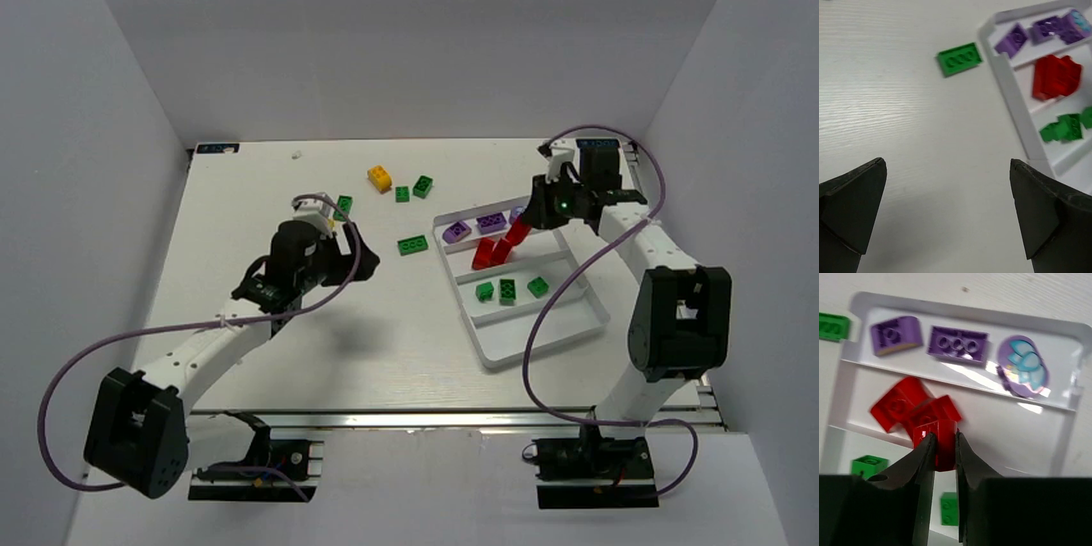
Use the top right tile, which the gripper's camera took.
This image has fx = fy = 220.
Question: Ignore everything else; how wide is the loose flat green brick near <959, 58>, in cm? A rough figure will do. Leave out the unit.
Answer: 3

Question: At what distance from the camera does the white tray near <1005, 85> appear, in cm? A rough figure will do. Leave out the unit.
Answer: 34

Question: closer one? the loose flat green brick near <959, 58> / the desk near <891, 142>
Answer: desk

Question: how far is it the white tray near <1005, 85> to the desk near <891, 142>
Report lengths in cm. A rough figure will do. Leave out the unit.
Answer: 19

